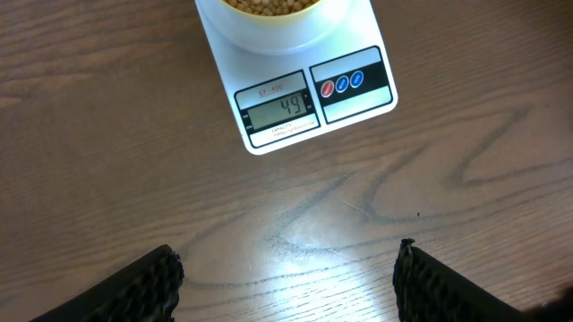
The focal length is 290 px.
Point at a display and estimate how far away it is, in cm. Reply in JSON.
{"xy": [283, 108], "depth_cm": 27.0}
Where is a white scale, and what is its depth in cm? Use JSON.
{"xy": [313, 86], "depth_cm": 26.8}
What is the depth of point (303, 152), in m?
0.29
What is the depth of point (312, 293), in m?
0.29
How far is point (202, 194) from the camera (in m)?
0.29
